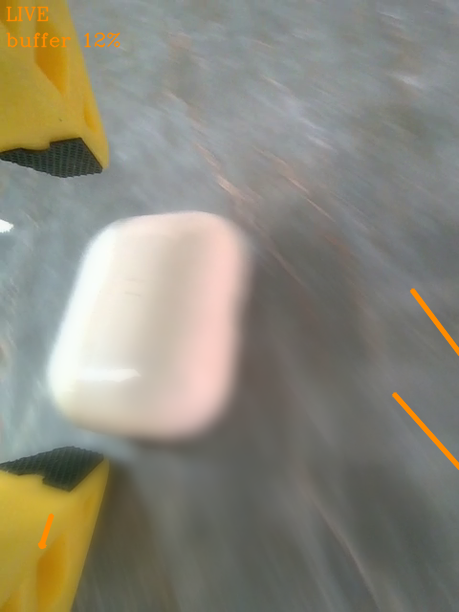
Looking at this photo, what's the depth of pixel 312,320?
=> 9.4 cm
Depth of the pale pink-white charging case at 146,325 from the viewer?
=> 9.1 cm
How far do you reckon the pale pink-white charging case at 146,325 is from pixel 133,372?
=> 1.2 cm
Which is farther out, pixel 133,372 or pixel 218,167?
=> Pixel 218,167
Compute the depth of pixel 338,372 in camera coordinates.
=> 8.6 cm
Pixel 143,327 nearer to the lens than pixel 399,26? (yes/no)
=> Yes
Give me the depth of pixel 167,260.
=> 9.9 cm
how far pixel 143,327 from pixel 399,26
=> 14.6 cm
